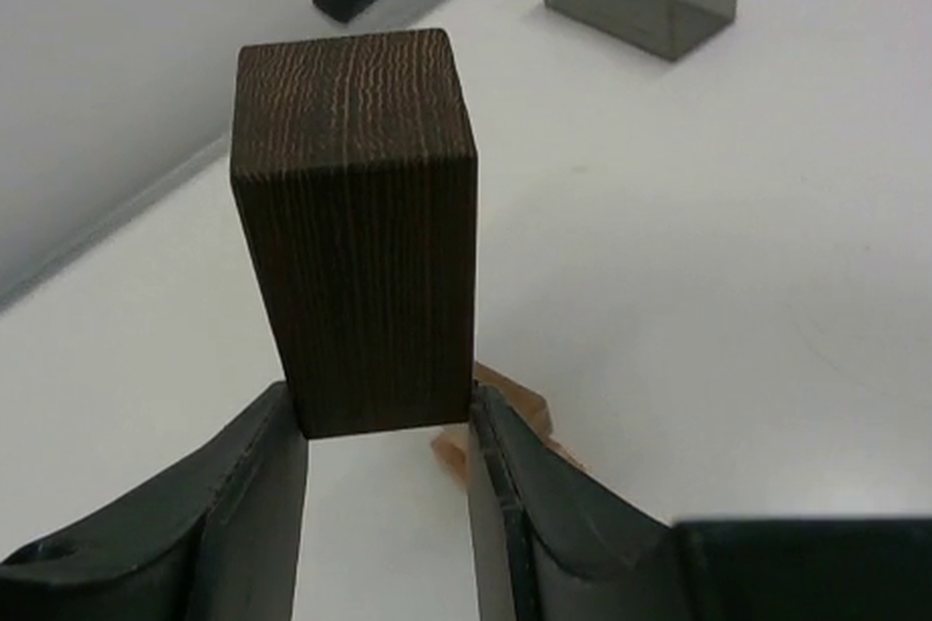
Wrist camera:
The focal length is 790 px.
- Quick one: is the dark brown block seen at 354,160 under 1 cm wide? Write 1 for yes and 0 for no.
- 0
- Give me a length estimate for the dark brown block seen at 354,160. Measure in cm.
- 6.3 cm
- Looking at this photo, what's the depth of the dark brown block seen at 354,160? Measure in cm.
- 9.3 cm
